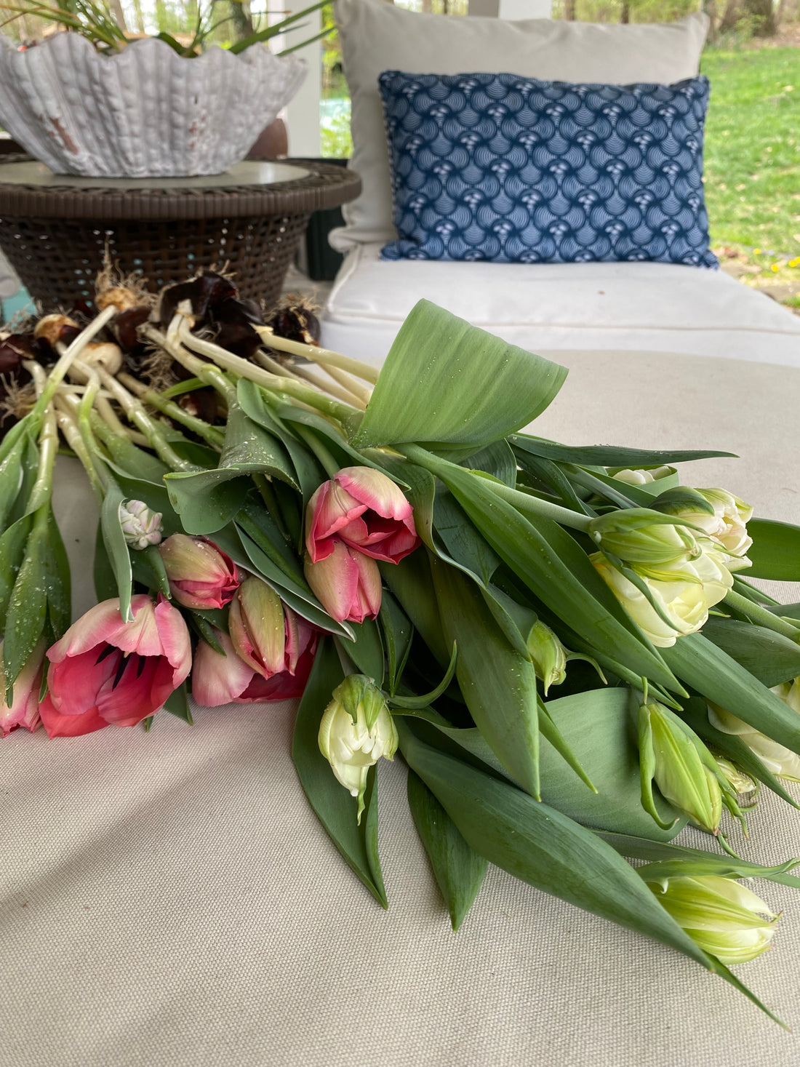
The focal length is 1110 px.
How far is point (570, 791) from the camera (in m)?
0.42
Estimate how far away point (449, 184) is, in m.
1.81
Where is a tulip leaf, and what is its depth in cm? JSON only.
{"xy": [542, 846], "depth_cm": 40.1}
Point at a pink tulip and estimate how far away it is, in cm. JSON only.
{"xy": [116, 667], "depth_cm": 50.1}
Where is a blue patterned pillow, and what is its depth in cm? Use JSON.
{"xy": [545, 169], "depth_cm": 178.6}
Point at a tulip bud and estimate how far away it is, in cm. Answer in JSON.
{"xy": [356, 733], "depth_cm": 44.6}
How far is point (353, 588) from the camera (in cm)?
45.6
